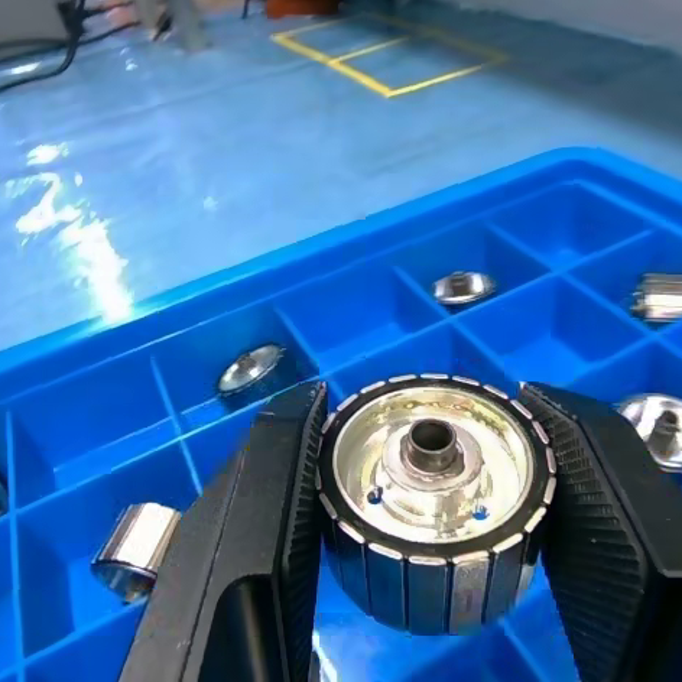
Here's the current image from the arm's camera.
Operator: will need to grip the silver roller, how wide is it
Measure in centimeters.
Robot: It measures about 3.0 cm.
